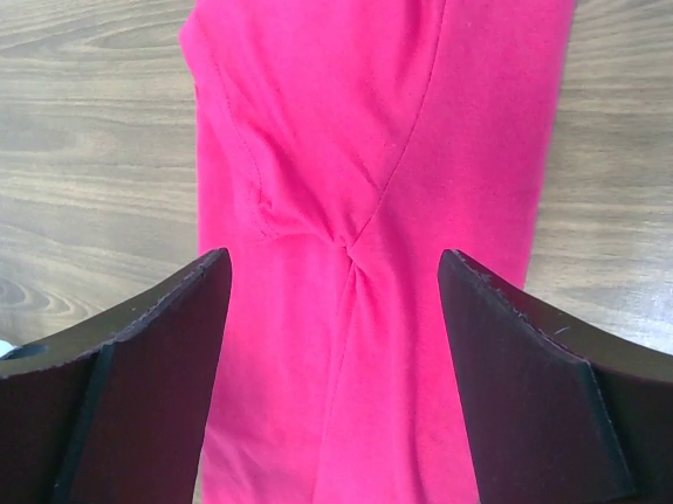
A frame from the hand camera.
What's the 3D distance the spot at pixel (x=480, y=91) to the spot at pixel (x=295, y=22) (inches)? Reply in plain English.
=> It comes to 4.3 in.
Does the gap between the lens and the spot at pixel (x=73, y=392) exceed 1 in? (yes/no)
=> yes
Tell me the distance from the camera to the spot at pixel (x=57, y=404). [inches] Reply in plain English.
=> 2.4 in or so.
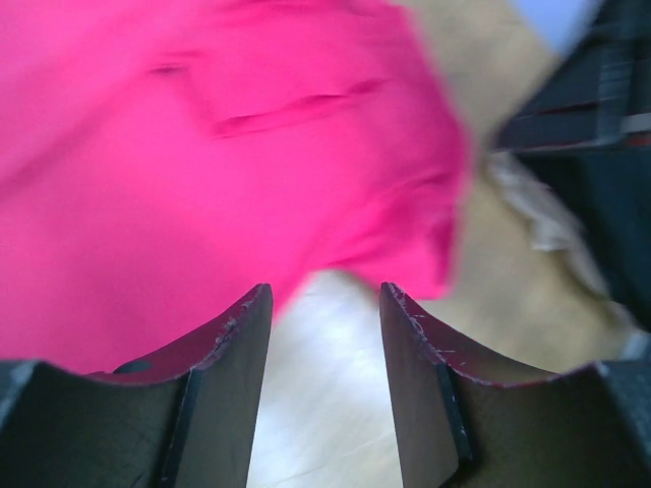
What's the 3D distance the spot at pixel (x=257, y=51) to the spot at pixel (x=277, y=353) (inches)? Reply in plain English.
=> It comes to 9.7 in.
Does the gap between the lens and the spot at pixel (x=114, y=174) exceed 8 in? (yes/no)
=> yes
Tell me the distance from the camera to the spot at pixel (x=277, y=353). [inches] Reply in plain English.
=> 11.2 in or so.
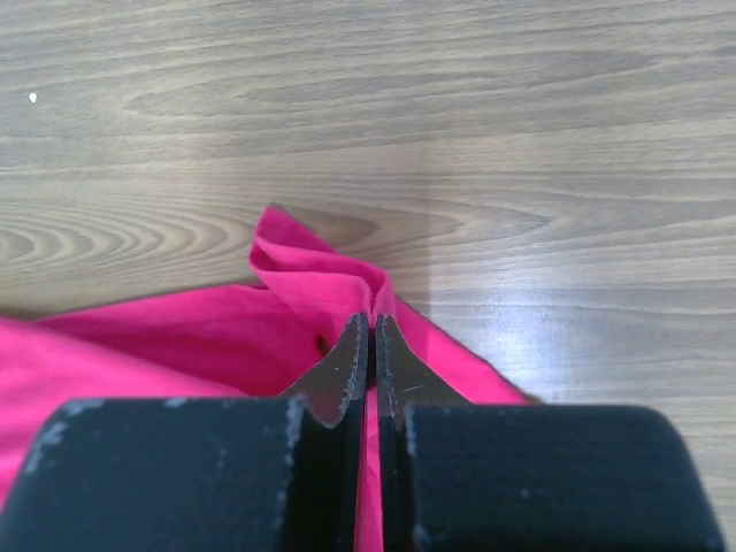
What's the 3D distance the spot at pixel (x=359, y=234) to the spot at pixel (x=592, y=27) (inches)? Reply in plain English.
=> It comes to 6.4 in.
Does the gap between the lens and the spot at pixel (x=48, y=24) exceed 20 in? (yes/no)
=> no
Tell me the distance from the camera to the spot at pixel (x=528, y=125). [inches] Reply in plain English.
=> 9.4 in or so.
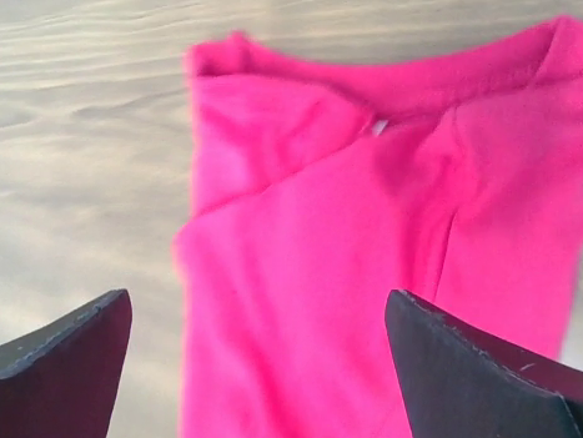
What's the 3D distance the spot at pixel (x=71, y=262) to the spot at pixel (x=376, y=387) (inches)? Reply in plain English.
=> It comes to 10.7 in.
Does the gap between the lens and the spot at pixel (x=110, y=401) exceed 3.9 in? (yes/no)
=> yes
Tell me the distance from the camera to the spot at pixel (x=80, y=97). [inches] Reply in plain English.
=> 15.4 in or so.
